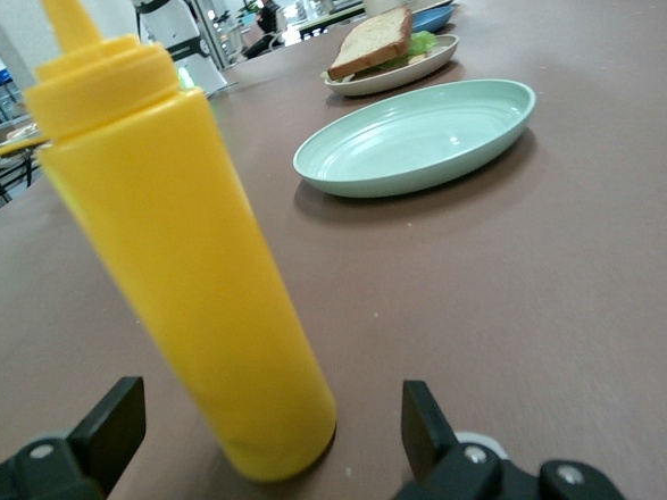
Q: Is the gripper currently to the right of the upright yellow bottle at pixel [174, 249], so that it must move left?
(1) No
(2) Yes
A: 2
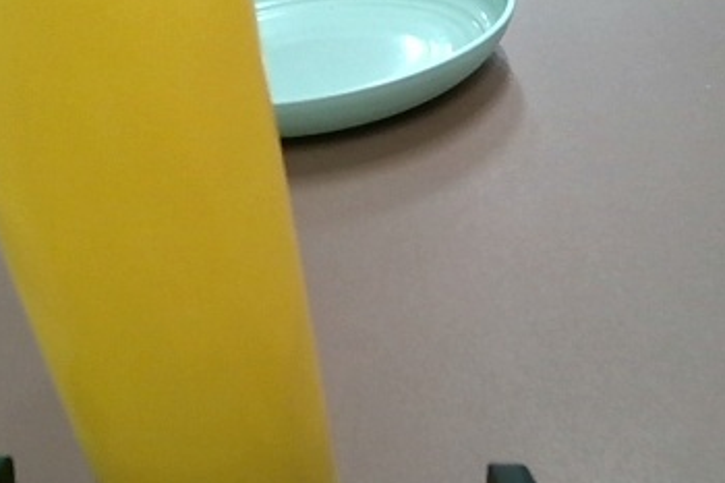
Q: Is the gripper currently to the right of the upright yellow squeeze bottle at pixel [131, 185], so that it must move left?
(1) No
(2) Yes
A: 2
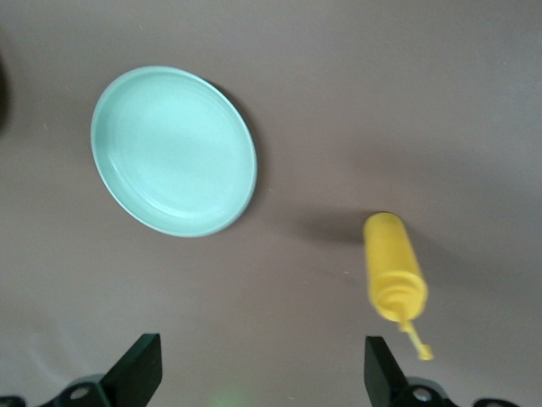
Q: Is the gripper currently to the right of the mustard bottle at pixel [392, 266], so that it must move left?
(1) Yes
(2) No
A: 2
